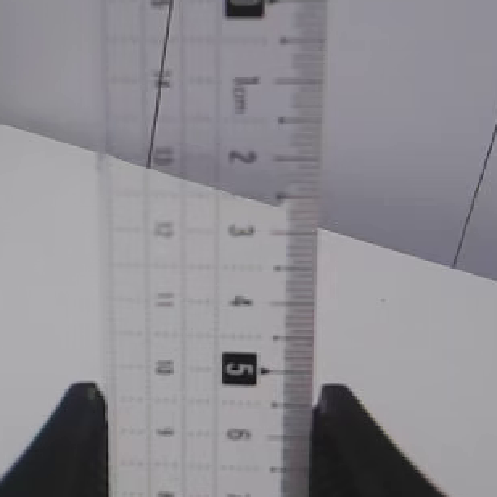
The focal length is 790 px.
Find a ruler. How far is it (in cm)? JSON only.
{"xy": [214, 115], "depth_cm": 9.9}
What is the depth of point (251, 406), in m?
0.109
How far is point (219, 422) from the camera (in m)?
0.110
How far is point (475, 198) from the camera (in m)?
0.867
